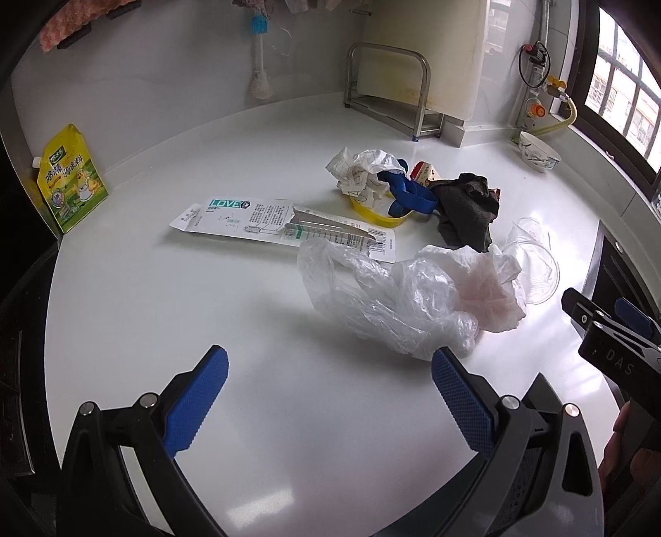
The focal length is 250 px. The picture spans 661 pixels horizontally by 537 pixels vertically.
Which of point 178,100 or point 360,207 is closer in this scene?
point 360,207

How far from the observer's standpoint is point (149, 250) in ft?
0.78

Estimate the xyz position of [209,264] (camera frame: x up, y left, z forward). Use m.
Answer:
(0.013, 0.119, 0.228)

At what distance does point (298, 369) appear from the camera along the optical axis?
0.574 ft

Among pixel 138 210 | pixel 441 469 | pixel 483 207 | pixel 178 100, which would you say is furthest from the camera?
pixel 178 100

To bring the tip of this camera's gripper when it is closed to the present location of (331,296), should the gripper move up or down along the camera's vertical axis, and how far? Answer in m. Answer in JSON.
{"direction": "up", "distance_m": 0.022}

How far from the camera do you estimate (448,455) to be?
0.14 m

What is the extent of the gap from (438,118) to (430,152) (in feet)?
0.33

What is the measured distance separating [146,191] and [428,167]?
418 mm

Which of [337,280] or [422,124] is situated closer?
[337,280]

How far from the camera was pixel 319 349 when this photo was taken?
0.606 feet

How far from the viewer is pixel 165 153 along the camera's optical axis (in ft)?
1.17

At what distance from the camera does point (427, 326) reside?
157 millimetres

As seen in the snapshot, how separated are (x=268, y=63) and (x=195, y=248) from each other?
15.26 inches

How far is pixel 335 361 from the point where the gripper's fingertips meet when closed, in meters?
0.06

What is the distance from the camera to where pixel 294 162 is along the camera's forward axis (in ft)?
1.09

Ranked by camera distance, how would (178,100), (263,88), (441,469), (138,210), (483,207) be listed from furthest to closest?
(263,88)
(178,100)
(138,210)
(483,207)
(441,469)

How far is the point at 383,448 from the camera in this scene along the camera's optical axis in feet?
0.47

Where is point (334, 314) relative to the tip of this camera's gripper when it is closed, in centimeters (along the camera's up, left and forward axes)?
(0.8, -0.3, 5.1)

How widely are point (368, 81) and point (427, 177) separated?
0.31m

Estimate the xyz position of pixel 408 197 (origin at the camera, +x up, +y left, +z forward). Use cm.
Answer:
(7.8, -7.7, 23.3)

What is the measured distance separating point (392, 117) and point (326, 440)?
50.8 cm

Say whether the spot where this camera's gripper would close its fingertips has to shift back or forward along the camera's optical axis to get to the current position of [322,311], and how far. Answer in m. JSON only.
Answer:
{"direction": "forward", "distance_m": 0.057}

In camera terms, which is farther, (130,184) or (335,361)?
(130,184)

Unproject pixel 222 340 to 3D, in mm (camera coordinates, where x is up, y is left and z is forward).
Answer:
(-50, 86, 185)

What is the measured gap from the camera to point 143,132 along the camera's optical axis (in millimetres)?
306

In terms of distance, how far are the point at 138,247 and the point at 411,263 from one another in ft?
0.98
